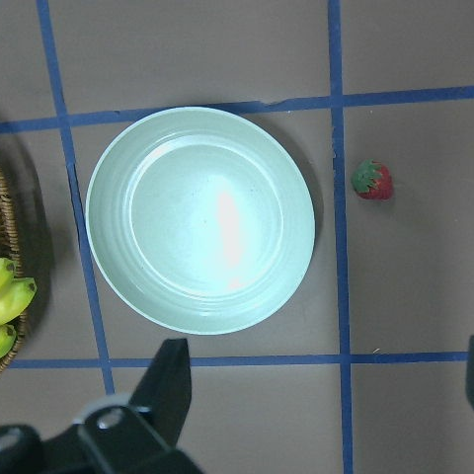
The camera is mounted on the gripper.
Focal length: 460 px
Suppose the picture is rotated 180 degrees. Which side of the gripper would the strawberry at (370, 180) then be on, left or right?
left

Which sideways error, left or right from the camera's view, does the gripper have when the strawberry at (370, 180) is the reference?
left

